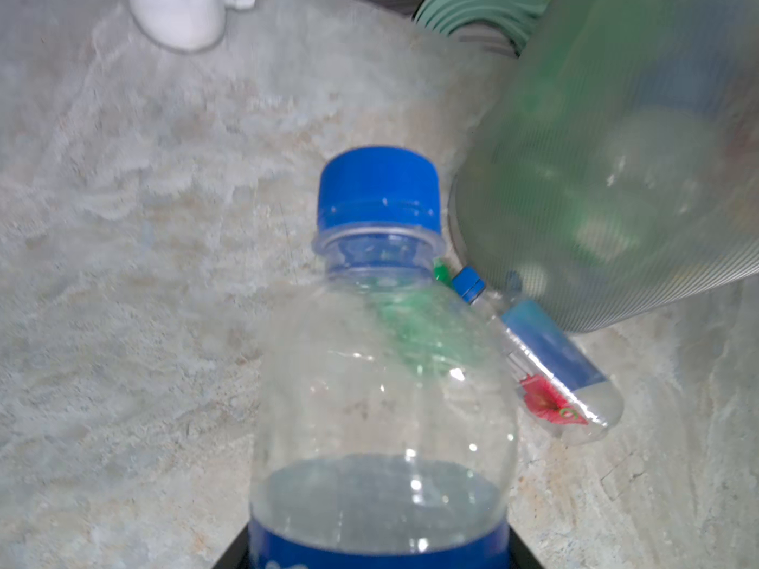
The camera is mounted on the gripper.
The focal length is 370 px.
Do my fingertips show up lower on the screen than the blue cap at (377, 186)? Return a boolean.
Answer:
True
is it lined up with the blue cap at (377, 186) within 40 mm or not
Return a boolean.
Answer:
False
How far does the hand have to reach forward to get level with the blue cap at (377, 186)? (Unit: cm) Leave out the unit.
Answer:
2.6
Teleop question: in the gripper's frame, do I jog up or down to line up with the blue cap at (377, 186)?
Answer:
up
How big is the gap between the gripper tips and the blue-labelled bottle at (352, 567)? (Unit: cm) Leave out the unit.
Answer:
3.6
